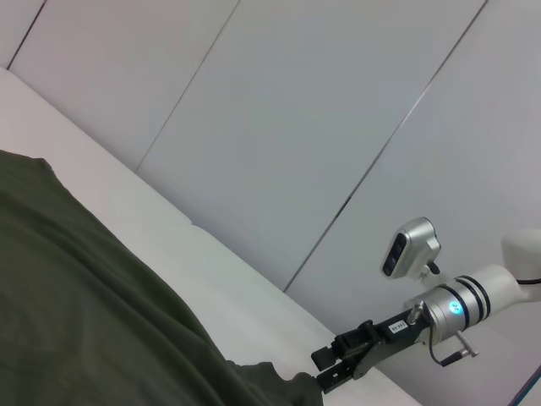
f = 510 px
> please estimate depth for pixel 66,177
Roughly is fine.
Around 75 centimetres.
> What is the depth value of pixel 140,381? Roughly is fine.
Around 41 centimetres.
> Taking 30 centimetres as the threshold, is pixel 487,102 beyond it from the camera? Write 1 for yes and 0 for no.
1
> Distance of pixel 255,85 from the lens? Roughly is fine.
Around 96 centimetres.
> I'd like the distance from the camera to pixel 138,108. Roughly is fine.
Around 103 centimetres.
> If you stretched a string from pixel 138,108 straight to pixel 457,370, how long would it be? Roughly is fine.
Around 75 centimetres.
